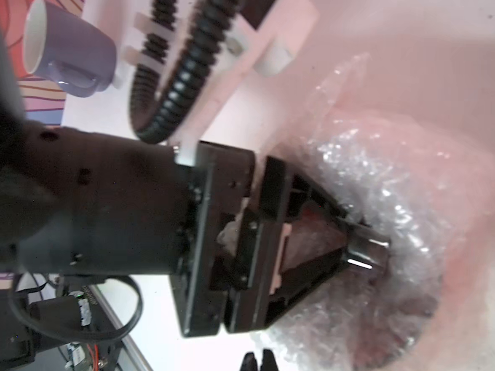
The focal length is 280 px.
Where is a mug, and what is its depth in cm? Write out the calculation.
Pixel: (69, 52)
Edges: (51, 80), (83, 20)
Apparent span = sqrt((83 - 51)^2 + (80 - 20)^2) = 68 px
True span ≈ 8.5 cm
Depth = focal length * true span / apparent span = 280 * 8.5 / 68 = 35.0 cm
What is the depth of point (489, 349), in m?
0.153
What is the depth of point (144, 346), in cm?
33.6
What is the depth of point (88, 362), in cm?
38.6
